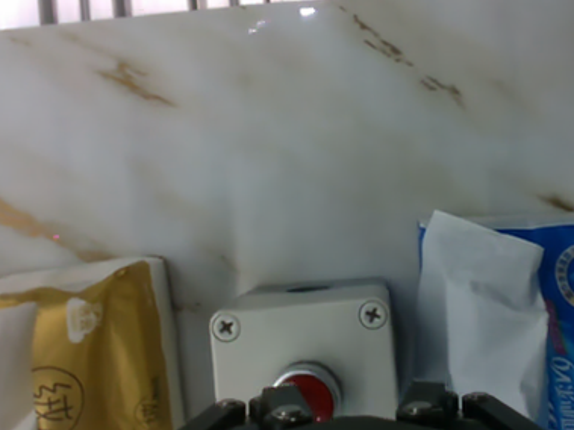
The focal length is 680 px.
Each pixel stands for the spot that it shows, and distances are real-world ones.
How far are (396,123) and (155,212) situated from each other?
13.6 cm

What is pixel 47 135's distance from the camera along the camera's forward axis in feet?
1.246

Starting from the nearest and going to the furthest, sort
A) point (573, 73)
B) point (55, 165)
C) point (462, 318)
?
point (462, 318) → point (573, 73) → point (55, 165)

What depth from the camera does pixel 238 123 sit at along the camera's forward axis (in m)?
0.366

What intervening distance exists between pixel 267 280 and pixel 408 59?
0.138 meters

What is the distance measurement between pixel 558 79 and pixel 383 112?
93 millimetres

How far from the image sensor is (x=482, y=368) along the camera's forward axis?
0.289 m

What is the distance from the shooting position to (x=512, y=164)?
13.65 inches

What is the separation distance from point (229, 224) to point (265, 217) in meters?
0.020

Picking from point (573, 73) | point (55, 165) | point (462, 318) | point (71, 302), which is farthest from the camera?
point (55, 165)

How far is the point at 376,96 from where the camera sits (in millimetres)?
356

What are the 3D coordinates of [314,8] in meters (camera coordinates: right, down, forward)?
(0.014, -0.109, 0.360)

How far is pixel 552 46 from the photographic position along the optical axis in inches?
13.51

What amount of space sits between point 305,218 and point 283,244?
1.8 cm

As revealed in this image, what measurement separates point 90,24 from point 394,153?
0.572ft

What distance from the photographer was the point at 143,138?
37.3 cm

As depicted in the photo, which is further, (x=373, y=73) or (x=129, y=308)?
(x=373, y=73)

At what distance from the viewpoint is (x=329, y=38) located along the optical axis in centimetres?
35.9

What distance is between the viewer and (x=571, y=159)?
0.343m

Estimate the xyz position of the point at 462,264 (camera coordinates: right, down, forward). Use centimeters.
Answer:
(7.8, 2.2, 29.7)

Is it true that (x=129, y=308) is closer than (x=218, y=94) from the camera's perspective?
Yes

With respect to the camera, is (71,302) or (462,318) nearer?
(462,318)

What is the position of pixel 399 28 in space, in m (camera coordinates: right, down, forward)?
(0.059, -0.098, 0.354)
